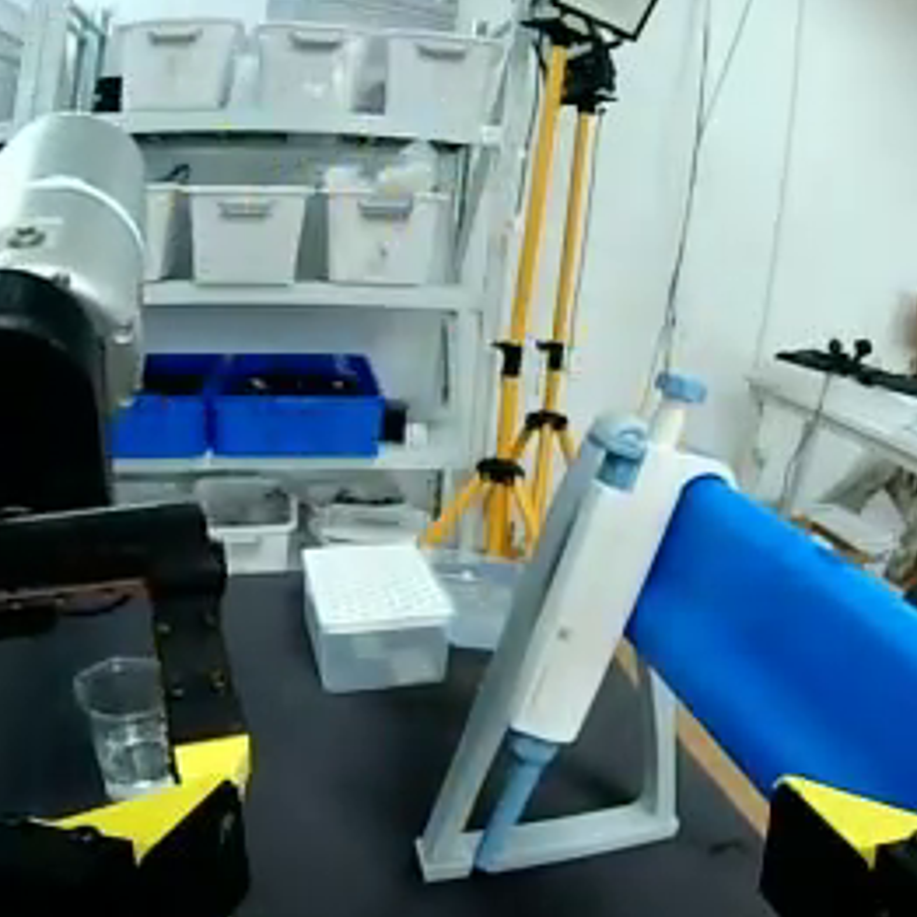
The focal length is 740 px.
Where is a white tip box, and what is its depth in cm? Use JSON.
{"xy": [383, 614], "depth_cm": 55.3}
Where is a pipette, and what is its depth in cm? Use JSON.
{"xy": [589, 593], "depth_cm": 26.1}
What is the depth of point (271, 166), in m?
1.821
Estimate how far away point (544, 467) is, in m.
2.118
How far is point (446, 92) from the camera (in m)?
1.566
